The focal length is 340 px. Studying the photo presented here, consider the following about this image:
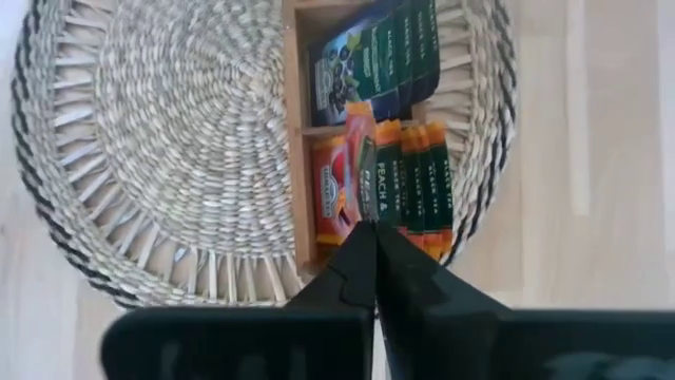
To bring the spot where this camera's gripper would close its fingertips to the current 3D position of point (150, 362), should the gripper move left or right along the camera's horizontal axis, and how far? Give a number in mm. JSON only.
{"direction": "left", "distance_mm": 30}

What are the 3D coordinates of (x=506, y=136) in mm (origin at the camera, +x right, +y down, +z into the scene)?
(118, -38, 239)

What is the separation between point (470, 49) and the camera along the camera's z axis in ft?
0.80

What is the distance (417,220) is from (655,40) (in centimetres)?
22.8

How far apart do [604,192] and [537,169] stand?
0.05 meters

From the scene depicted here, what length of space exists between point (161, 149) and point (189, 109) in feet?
0.12

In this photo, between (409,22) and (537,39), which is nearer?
(409,22)

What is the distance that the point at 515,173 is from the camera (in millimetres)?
237

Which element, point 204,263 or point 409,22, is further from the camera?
point 204,263

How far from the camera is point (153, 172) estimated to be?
254 millimetres

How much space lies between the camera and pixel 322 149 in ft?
0.66

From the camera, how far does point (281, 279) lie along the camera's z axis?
24.2cm

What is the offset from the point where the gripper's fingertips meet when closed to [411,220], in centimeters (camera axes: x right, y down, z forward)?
(2.4, -0.5, 5.1)

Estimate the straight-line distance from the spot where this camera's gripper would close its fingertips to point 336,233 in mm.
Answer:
75

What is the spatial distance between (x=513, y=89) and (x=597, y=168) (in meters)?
0.08

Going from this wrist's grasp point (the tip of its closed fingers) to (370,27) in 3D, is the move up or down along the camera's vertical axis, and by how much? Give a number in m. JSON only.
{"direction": "up", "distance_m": 0.110}

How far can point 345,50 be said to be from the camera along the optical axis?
0.675 ft

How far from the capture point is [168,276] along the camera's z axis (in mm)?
248

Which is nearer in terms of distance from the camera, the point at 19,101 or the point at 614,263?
the point at 614,263

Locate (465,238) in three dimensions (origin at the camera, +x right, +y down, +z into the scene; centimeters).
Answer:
(8.9, 3.3, 23.6)

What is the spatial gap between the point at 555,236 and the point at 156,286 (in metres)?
0.28

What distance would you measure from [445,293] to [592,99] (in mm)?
246

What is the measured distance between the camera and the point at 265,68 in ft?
0.83

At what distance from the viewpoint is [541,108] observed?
0.24 meters

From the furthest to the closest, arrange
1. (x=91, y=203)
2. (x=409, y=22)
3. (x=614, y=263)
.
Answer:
(x=91, y=203)
(x=614, y=263)
(x=409, y=22)

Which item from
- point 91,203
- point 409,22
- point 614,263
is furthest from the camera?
point 91,203

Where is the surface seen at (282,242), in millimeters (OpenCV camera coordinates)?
(-40, 36, 244)
